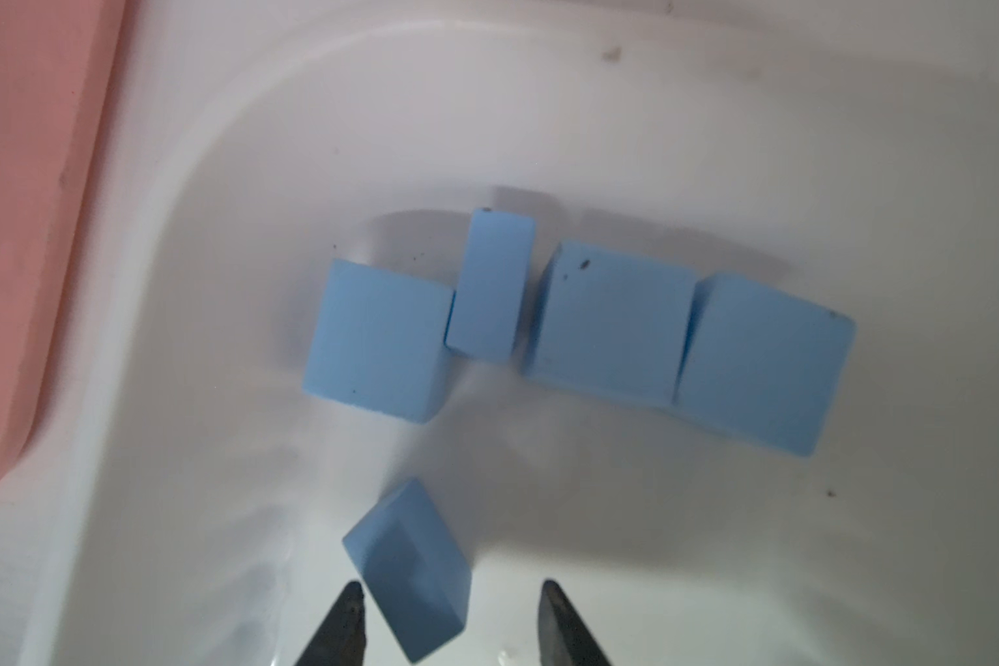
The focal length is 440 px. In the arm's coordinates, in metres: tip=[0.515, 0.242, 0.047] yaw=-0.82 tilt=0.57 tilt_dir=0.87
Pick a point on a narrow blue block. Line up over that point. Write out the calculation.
Narrow blue block: at (409, 560)
Spot straight below the gripper: (454, 603)
Gap right in the picture ~ -0.010 m
Gap up in the picture ~ 0.009 m
Picture right, in the arm's axes = (cos(yaw), sin(yaw)) = (cos(-0.82), sin(-0.82)) = (0.682, -0.731)
Picture up, in the arm's axes = (-sin(yaw), cos(yaw)) = (0.731, 0.682)
Move = gap right * picture right + gap up * picture up = -0.010 * (0.682, -0.731) + 0.009 * (0.731, 0.682) = (0.000, 0.013) m
New position = tip + move = (0.515, 0.242) + (0.000, 0.013) = (0.515, 0.255) m
Distance to move = sqrt(0.000**2 + 0.013**2) = 0.013 m
Lined up to begin with (within 0.02 m)? 0.013 < 0.02, so yes
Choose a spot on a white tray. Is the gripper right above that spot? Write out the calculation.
White tray: at (839, 598)
Spot straight below the gripper: (454, 603)
Gap right in the picture ~ 0.099 m
Gap up in the picture ~ -0.006 m
Picture right, in the arm's axes = (cos(yaw), sin(yaw)) = (cos(-0.82), sin(-0.82)) = (0.682, -0.731)
Picture up, in the arm's axes = (-sin(yaw), cos(yaw)) = (0.731, 0.682)
Move = gap right * picture right + gap up * picture up = 0.099 * (0.682, -0.731) + (-0.006) * (0.731, 0.682) = (0.063, -0.076) m
New position = tip + move = (0.515, 0.242) + (0.063, -0.076) = (0.578, 0.166) m
Distance to move = sqrt(0.063**2 + (-0.076)**2) = 0.099 m
Lined up (within 0.02 m)? 0.099 >= 0.02, so no
